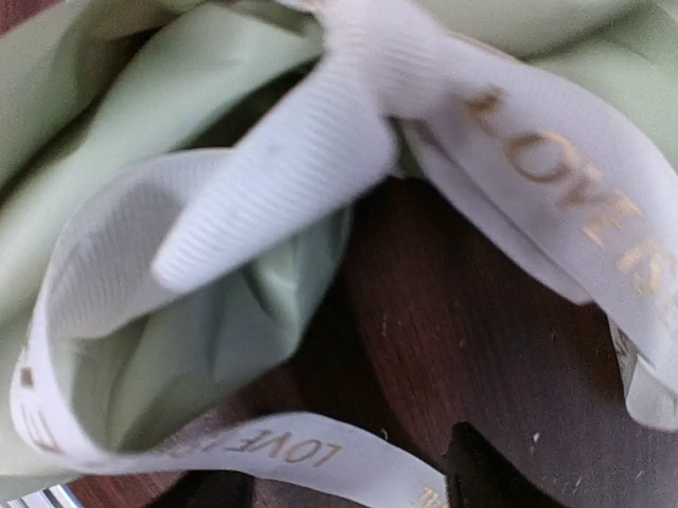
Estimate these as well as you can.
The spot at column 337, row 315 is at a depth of 3.9 inches.
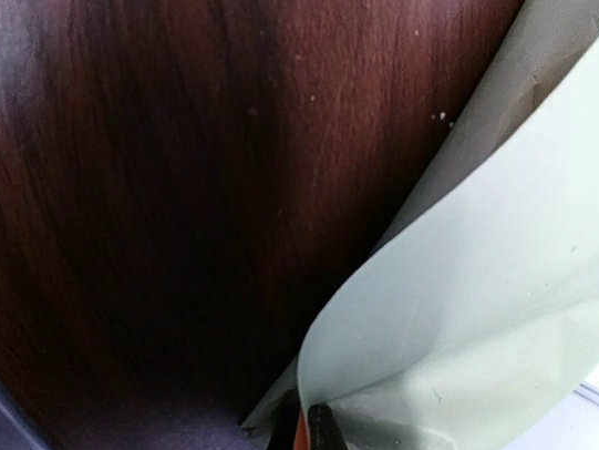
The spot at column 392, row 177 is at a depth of 3.7 inches.
